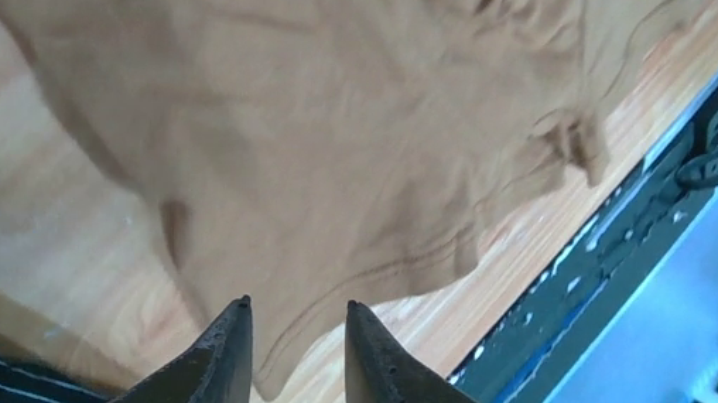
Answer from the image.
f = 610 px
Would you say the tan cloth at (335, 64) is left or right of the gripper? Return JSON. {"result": "right"}
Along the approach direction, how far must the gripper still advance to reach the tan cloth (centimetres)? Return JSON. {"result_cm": 8.4}
